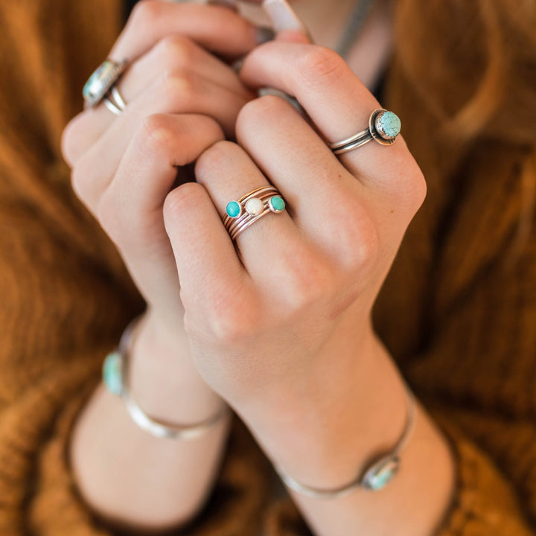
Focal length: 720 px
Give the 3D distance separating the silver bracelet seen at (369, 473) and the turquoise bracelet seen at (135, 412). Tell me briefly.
8.2cm

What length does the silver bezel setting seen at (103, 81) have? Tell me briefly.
I make the silver bezel setting seen at (103, 81) about 1.7cm.

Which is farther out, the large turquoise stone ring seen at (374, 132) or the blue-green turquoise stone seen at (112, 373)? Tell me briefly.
The blue-green turquoise stone.

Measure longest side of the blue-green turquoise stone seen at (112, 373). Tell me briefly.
I'd guess 1.5cm.

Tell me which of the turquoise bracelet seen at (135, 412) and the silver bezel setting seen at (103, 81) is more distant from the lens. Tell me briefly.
The turquoise bracelet is more distant.

